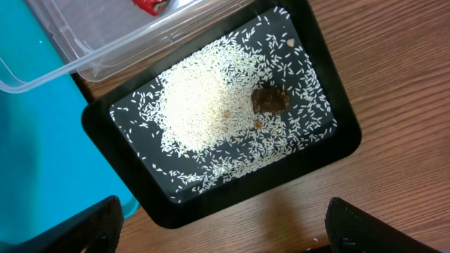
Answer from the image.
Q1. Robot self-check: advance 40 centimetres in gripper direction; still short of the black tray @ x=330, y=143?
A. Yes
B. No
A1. B

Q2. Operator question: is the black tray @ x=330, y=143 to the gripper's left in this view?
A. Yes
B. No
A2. B

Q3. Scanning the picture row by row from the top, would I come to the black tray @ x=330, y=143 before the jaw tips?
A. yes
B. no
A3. A

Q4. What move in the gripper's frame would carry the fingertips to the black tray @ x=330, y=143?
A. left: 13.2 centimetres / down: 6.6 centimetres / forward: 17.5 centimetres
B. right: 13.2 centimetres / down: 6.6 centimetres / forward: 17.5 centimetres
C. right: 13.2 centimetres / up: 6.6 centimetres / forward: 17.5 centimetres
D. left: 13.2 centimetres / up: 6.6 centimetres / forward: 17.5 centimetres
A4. B

